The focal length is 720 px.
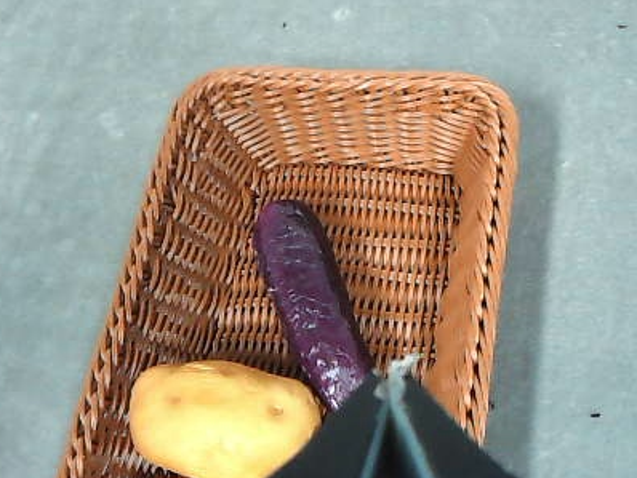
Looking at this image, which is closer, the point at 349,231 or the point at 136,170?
the point at 349,231

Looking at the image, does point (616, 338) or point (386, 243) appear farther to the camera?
point (386, 243)

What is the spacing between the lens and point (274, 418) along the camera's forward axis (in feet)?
1.10

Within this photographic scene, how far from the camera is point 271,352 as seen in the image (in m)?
0.41

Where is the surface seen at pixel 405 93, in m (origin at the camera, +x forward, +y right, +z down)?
(0.389, 0.047, -0.079)

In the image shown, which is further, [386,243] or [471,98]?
[386,243]

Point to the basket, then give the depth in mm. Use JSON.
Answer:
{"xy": [474, 187], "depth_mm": 378}

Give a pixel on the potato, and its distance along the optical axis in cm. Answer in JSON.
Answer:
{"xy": [223, 421], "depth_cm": 33.2}

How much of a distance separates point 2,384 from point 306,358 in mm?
202

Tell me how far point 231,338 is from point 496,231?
0.16m

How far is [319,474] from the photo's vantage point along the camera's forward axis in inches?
3.59

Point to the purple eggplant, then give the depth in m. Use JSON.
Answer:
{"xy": [309, 301], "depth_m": 0.366}

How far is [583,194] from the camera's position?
0.40m

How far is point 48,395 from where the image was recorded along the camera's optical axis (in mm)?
440

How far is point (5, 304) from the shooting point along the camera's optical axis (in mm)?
472

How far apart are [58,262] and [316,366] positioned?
0.20 metres

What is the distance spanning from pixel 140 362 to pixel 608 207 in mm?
268

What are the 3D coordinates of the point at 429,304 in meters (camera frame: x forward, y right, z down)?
(0.393, 0.061, 0.036)

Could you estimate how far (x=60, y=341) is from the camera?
0.45 meters

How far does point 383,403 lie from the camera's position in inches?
4.45
